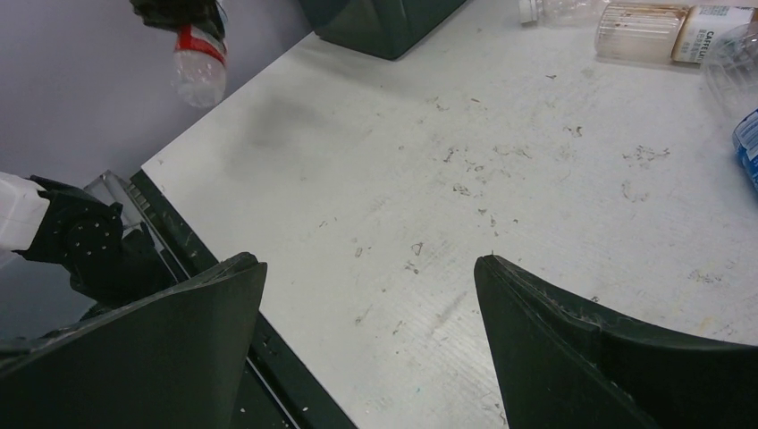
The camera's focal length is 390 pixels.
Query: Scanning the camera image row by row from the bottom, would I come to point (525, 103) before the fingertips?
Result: no
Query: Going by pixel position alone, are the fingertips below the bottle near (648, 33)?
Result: yes
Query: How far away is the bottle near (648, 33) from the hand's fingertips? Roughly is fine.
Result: 43 centimetres
